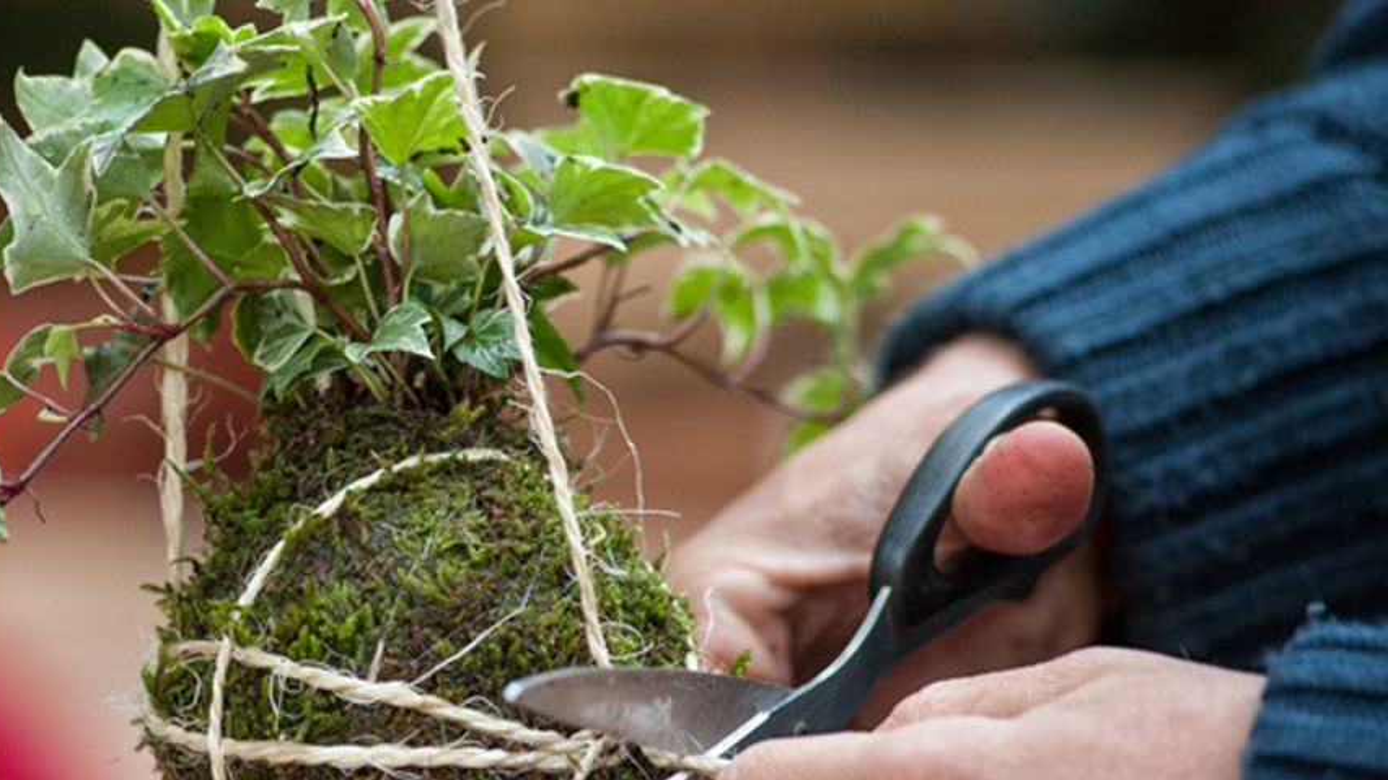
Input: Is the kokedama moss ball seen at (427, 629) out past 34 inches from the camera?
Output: No
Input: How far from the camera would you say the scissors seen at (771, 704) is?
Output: It's about 23 inches away.
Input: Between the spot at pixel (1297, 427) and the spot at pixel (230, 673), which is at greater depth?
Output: The spot at pixel (1297, 427) is the more distant one.
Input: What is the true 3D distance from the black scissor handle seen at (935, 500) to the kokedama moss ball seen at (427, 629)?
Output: 5 inches
